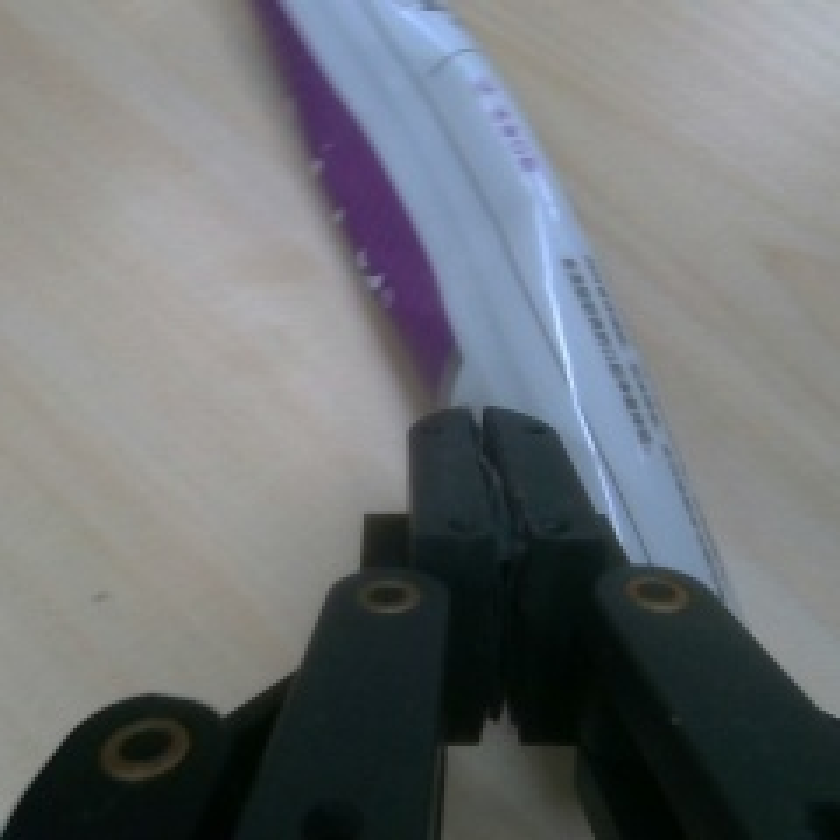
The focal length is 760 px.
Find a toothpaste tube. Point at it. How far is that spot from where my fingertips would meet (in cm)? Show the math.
Where the fingertips would meet: at (464, 464), depth ≈ 11.2 cm
Toothpaste tube: at (453, 218), depth ≈ 12.7 cm
Forward = object depth - fingertip depth = 12.7 - 11.2 = 1.5 cm
Right of the fingertips ≈ -0.1 cm
Down from the fingertips ≈ -4.0 cm
Distance = √(forward² + right² + down²) = √(1.5² + (-0.1)² + (-4.0)²) = 4.3 cm
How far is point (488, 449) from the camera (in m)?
0.095
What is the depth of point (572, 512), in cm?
7.8
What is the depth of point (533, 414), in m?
0.105
